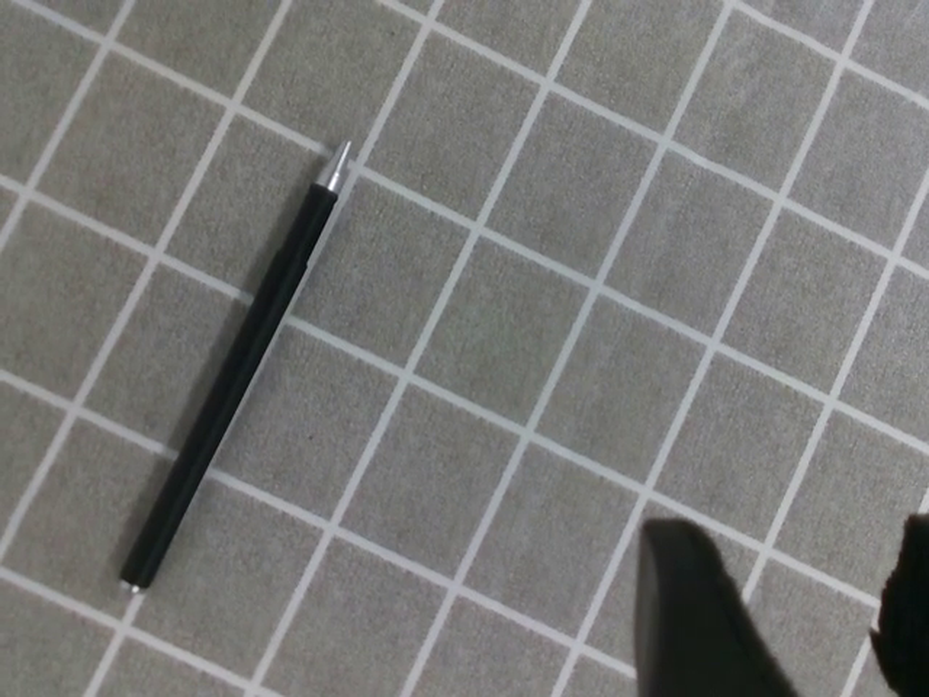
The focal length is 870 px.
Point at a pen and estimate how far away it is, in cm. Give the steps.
Pixel: (240, 362)
Edge pixels: (128, 587), (351, 142)
Apparent size = sqrt((351 - 128)^2 + (587 - 142)^2) = 498 px
Physical size ≈ 14.3 cm
Distance = focal length * physical size / apparent size = 870 * 14.3 / 498 = 25.0 cm
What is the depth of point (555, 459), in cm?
25.9
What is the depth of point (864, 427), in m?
0.264
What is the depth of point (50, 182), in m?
0.258
